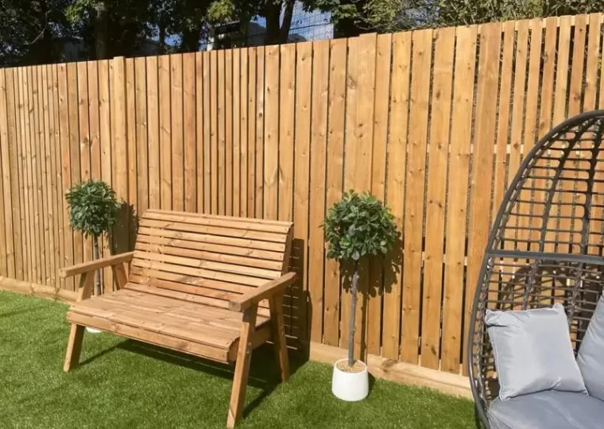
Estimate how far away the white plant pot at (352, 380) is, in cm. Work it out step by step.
Opposite edges: (347, 359), (347, 401)
True size ≈ 25.9 cm
Apparent size = 401 - 359 = 42 px
Focal length ≈ 520 px
Distance = focal length * true size / apparent size = 520 * 25.9 / 42 = 320.7 cm
